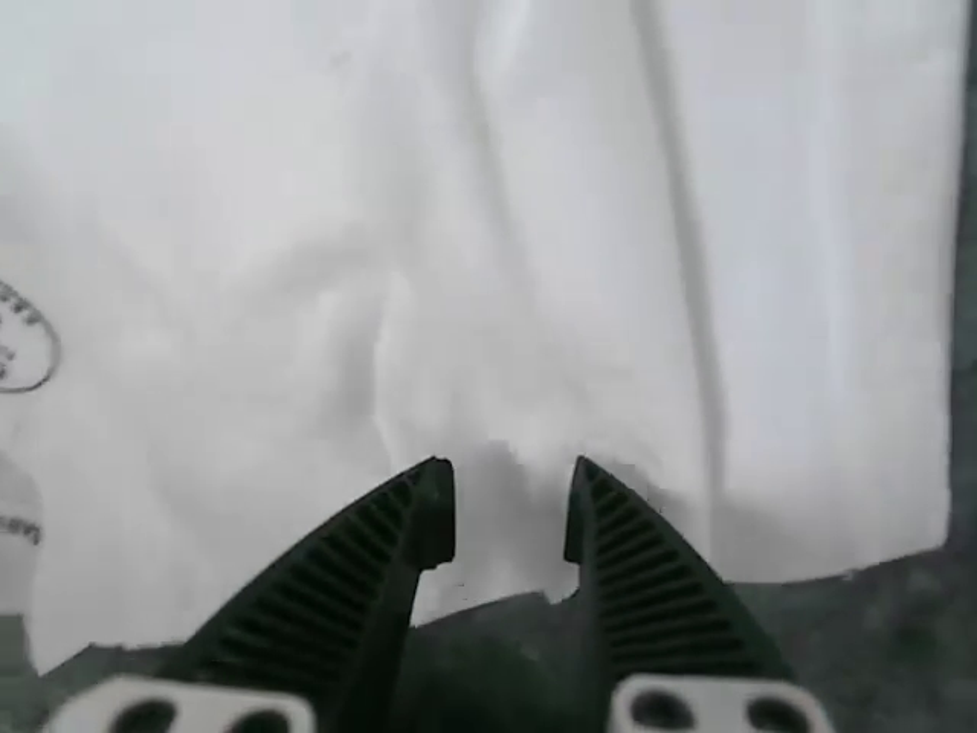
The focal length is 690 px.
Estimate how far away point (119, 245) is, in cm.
13.2
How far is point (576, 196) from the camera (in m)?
0.113
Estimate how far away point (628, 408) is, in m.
0.128
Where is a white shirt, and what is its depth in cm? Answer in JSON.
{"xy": [460, 229], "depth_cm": 11.9}
